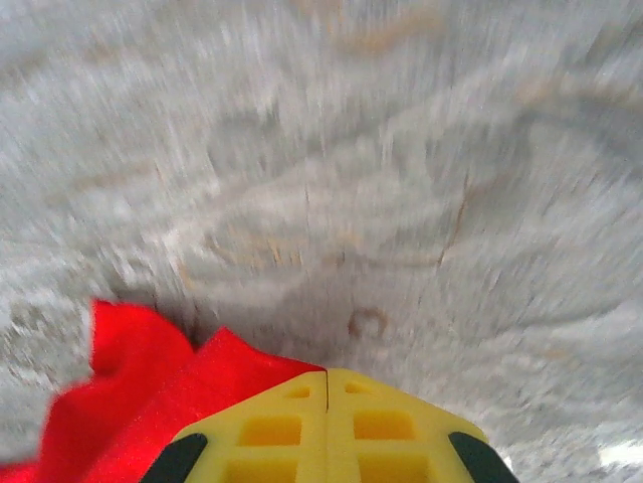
What is the Euclidean distance between the spot at (329, 78) and the spot at (175, 87)? Answer in centimeters. Answer in JSON.
Answer:
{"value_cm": 5.9}
Less than 19cm from the camera: is that where the spot at (194, 33) is? Answer in JSON.
Answer:
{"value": true}
The spot at (175, 87): more than 10cm from the lens or not? Answer in JSON.
Answer:
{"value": true}
Next, the distance between the spot at (63, 182) and the spot at (194, 33). Answer in centimeters. Answer in JSON.
Answer:
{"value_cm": 8.9}
